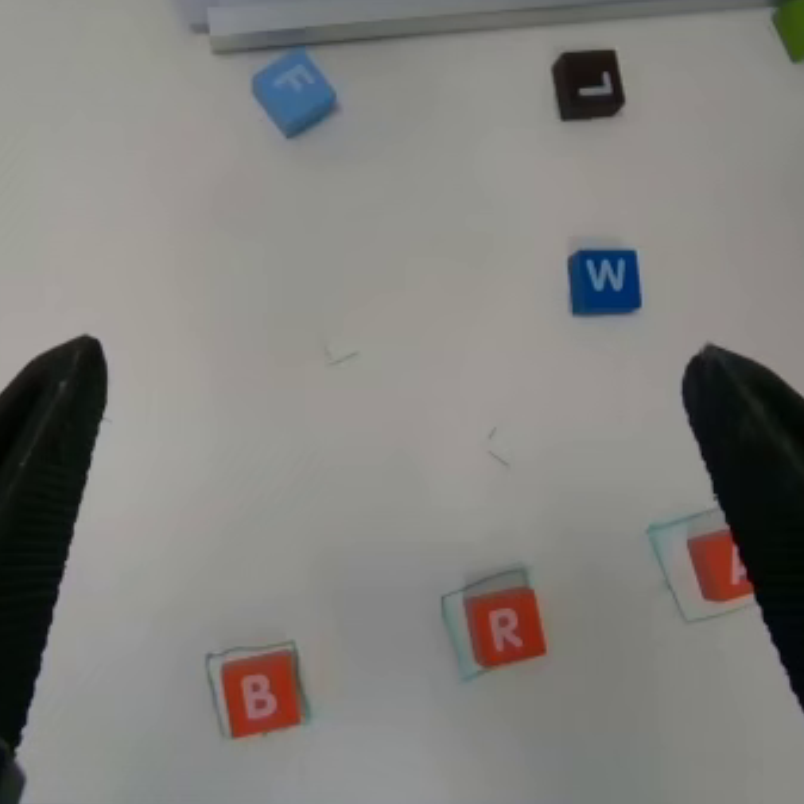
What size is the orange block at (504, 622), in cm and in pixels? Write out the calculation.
True span ≈ 3.1 cm
Edge pixels: (498, 591), (512, 661)
Span in the image = √((512 − 498)² + (661 − 591)²) = 71 px
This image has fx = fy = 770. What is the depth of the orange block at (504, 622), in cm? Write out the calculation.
Depth = focal length × true span / span in the image = 770 × 3.1 / 71 = 33.6 cm
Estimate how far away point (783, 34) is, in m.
0.42
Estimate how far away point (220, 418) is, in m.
0.35
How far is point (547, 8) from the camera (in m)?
0.39
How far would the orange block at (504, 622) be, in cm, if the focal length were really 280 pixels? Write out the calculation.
Depth = focal length × true span / span in the image = 280 × 3.1 / 71 = 12.2 cm
